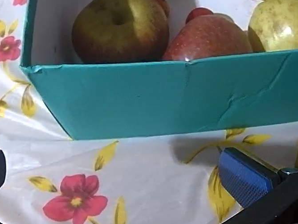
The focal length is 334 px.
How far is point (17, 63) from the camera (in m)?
0.287
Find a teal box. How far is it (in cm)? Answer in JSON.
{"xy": [199, 101], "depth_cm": 17.9}
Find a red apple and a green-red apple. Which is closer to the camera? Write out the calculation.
Red apple: at (206, 43), depth: about 19.3 cm
Green-red apple: at (120, 32), depth: about 21.7 cm
Depths: 19.3 < 21.7
Answer: red apple
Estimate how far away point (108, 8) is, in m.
0.229
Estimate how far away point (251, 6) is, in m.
0.281
